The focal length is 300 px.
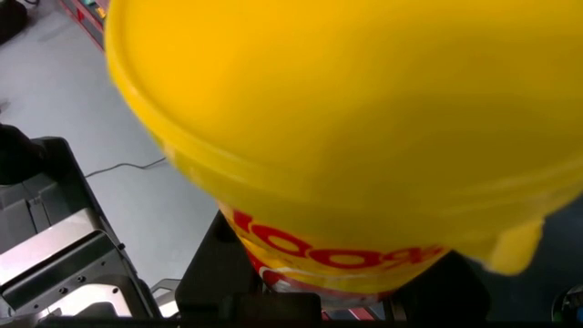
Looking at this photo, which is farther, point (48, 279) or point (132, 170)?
point (132, 170)

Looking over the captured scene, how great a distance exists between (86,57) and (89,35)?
0.217 m

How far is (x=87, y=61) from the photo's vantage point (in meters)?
1.858

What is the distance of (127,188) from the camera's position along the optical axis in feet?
4.726

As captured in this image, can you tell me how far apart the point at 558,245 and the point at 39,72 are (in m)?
2.544

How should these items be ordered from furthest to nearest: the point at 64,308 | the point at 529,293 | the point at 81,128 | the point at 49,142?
the point at 81,128 > the point at 49,142 > the point at 64,308 > the point at 529,293

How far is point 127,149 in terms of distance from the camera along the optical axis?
1481 mm

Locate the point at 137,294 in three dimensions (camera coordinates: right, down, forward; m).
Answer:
(-0.206, 0.175, 0.410)

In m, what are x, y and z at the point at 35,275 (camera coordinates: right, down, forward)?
(-0.349, 0.150, 0.418)

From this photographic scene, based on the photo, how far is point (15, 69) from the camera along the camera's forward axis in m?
1.984

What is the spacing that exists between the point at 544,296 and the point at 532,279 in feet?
0.041

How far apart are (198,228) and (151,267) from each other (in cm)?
23.6

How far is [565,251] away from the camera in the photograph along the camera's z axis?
0.240 metres

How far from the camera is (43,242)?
434 mm

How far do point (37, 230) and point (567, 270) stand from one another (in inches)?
24.47

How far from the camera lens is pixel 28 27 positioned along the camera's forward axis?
7.217 feet

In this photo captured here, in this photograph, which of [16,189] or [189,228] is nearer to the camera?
[16,189]

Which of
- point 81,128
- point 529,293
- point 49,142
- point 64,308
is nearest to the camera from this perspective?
point 529,293

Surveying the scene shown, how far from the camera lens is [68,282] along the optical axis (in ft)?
1.368

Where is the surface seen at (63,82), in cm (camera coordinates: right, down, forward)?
(-136.1, -50.8, 181.9)

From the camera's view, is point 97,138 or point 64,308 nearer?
point 64,308

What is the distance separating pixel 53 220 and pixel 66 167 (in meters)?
0.091

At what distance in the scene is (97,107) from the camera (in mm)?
1652
